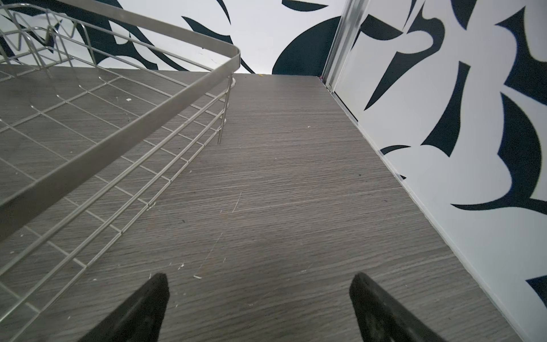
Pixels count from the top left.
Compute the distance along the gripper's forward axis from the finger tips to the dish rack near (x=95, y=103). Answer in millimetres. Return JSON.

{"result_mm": 257}

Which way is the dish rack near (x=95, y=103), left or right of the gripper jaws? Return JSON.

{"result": "left"}

